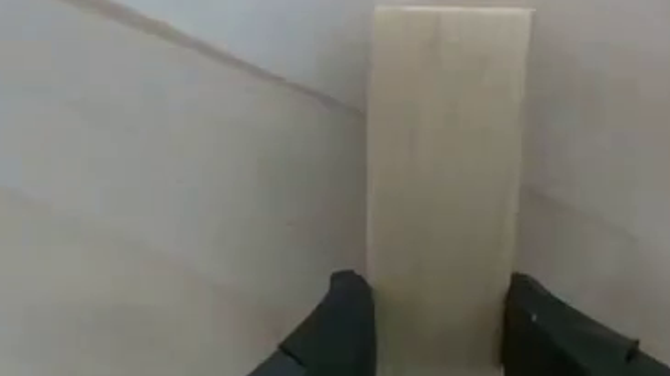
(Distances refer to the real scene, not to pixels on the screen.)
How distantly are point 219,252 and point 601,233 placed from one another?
7.6cm

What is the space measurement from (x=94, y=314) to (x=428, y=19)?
0.306 feet

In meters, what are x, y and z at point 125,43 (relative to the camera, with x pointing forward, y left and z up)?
(0.113, 0.038, 0.027)

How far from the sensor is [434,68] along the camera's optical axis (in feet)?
0.306

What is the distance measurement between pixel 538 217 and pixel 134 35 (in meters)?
0.083

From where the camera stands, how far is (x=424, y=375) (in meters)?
0.106

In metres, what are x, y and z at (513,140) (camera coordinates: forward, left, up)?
(0.094, -0.029, 0.008)

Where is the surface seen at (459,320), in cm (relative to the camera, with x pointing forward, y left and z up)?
(10.3, -2.2, -2.3)

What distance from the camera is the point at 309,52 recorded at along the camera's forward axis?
109mm

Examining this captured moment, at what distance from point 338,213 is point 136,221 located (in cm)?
4.1

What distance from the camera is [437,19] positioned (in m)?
0.093

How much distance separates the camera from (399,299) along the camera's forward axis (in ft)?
0.342

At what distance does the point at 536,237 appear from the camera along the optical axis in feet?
0.371

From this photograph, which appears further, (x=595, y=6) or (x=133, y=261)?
(x=133, y=261)

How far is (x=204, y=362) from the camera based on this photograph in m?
0.131

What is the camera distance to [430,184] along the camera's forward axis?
0.323 ft

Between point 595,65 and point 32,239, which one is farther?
point 32,239

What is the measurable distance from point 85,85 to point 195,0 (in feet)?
0.090

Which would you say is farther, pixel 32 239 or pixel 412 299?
pixel 32 239

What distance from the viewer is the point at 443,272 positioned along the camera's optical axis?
0.102m
